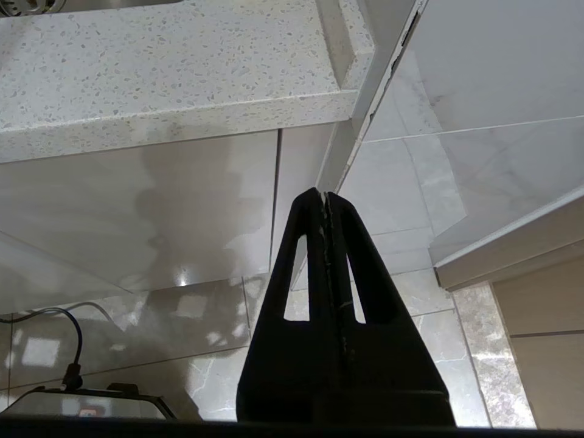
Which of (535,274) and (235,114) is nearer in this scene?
(235,114)

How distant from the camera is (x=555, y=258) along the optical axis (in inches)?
30.26

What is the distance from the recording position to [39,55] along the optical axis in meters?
0.274

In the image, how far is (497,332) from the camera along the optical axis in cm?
116.1

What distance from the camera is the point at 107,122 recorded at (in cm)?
26.5

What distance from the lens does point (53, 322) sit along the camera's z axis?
39.72 inches

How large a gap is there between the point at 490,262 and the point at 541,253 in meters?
0.150

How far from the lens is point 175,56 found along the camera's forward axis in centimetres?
28.0

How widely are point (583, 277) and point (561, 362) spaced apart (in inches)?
10.85

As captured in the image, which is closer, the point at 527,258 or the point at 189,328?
the point at 527,258

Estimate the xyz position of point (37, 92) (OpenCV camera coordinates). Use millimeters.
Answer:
(-175, -87, 265)

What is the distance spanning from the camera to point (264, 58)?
284 millimetres

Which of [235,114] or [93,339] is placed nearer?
[235,114]

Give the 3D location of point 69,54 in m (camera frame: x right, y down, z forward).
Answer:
(-0.159, -0.117, 0.275)

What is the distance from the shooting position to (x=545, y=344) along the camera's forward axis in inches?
40.07

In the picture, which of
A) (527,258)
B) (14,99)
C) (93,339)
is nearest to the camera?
(14,99)

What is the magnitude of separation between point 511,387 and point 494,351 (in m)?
0.116

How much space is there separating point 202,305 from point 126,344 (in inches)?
8.41

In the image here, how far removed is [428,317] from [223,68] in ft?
3.387

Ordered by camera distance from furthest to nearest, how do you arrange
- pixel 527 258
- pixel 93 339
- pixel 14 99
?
pixel 93 339 > pixel 527 258 > pixel 14 99

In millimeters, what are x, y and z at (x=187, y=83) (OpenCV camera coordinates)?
(-73, -95, 274)

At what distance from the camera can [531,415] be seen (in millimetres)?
1135

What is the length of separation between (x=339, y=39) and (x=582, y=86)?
0.741 feet
